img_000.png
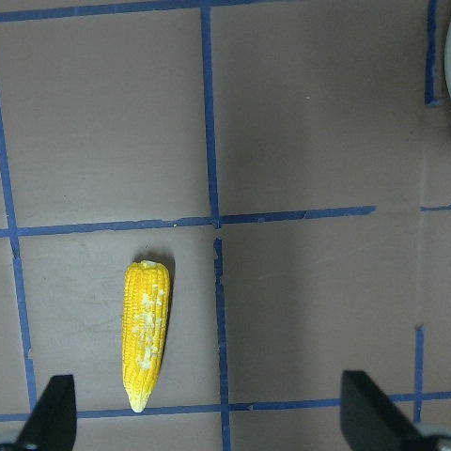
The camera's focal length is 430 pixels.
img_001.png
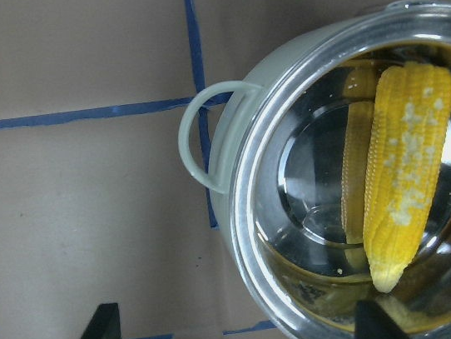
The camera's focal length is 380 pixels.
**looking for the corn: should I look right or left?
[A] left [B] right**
B

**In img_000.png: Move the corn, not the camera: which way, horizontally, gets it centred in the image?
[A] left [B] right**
B

